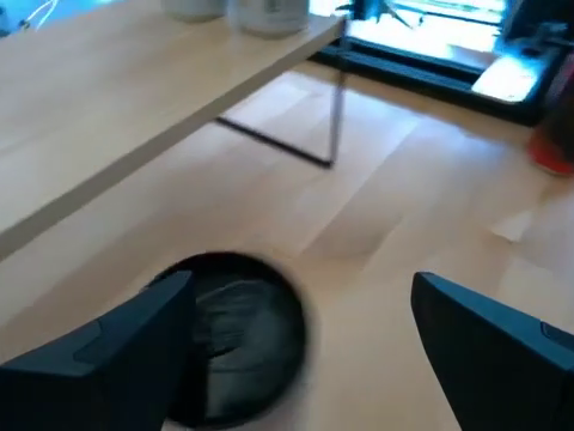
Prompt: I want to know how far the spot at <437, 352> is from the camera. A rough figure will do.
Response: Around 4 in.

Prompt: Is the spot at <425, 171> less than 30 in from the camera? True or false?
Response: true

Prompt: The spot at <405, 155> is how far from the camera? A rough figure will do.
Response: 17 in from the camera.

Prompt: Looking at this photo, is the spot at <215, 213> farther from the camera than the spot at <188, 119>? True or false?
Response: true

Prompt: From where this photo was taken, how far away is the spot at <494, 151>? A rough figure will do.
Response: Roughly 17 in.

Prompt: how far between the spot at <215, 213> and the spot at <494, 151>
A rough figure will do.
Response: Somewhere around 12 in.

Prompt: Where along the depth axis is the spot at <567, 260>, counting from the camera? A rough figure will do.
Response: Maybe 13 in.

